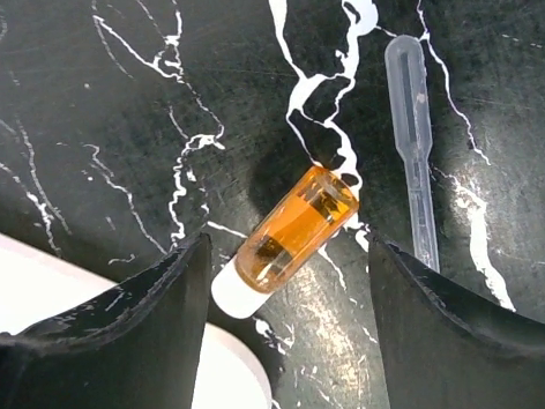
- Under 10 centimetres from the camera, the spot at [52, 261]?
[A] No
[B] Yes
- A
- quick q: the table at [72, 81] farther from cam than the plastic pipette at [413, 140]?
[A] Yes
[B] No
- A
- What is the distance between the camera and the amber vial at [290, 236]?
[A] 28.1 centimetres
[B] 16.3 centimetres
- B
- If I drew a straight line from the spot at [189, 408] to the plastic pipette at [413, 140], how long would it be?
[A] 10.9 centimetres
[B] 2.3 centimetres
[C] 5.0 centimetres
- A
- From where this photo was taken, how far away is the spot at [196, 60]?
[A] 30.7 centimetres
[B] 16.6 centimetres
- B
